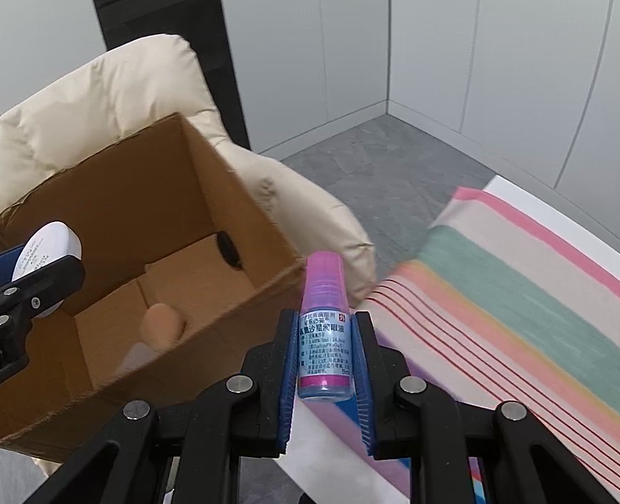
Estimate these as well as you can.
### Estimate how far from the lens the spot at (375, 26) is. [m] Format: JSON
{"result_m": 1.172}

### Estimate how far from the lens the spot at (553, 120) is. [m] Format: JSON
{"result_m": 0.860}

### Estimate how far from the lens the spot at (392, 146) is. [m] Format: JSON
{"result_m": 1.362}

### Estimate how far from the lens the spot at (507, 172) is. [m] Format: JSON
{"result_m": 1.154}

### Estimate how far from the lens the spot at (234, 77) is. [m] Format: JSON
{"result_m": 1.000}

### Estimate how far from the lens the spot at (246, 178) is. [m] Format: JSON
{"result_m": 0.458}

